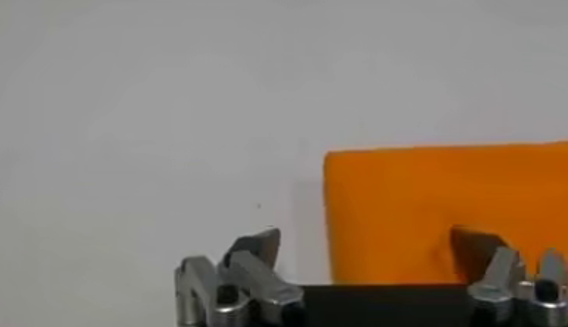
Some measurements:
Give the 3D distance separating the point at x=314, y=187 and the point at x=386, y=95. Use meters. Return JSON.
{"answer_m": 0.113}
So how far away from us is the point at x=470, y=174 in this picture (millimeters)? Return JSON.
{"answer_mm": 276}
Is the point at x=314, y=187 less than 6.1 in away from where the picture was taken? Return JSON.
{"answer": false}
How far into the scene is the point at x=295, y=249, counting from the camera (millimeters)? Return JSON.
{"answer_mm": 258}
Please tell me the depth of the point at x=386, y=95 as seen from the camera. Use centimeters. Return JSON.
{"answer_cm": 35.9}
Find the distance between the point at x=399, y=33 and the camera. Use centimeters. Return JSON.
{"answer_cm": 42.9}
